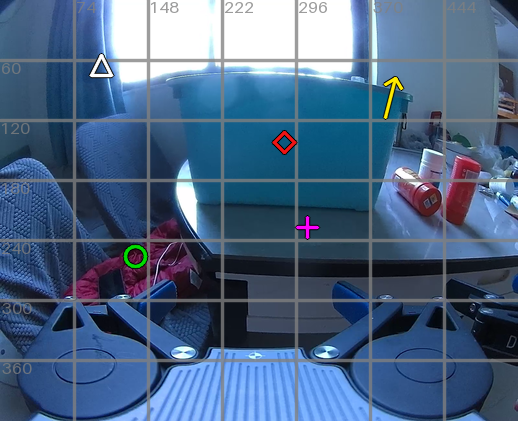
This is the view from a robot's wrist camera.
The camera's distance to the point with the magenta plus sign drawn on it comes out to 306 millimeters.
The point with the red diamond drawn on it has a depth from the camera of 280 millimeters.
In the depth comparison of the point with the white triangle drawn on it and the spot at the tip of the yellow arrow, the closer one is the point with the white triangle drawn on it.
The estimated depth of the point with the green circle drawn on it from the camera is 638 millimeters.
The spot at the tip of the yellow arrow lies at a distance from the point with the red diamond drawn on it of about 938 millimeters.
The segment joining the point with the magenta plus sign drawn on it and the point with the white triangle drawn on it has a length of 1050 millimeters.
